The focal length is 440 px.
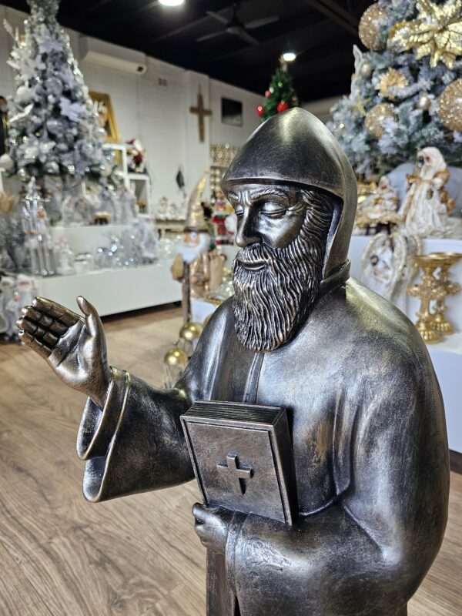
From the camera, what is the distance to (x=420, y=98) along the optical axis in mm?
2340

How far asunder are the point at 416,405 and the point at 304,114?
0.41m

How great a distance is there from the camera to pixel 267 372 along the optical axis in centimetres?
62

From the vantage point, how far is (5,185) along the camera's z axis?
5.10 m

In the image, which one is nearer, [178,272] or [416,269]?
[416,269]

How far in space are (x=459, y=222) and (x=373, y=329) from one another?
7.38ft

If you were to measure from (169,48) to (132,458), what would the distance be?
7.33 metres

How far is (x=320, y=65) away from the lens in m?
7.55

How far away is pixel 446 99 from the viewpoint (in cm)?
218

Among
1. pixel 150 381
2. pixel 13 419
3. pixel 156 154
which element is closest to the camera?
pixel 13 419

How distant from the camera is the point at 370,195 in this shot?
113 inches

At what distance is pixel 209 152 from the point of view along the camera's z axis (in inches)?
317

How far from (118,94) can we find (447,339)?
6.17 m

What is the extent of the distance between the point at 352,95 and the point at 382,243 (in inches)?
47.2

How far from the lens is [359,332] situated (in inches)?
22.4

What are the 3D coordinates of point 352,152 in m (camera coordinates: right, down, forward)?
(0.78, -1.00, 2.82)

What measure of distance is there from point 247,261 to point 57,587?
1207mm

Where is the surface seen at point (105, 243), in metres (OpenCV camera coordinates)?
(-1.31, -0.67, 4.58)

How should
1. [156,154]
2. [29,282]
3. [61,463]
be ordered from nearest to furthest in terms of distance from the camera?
[61,463]
[29,282]
[156,154]

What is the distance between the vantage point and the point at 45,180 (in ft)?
14.5

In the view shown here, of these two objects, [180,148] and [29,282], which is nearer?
[29,282]

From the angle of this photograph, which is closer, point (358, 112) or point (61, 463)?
point (61, 463)

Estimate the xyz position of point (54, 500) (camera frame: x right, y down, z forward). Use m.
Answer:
(-0.66, 0.72, 1.64)
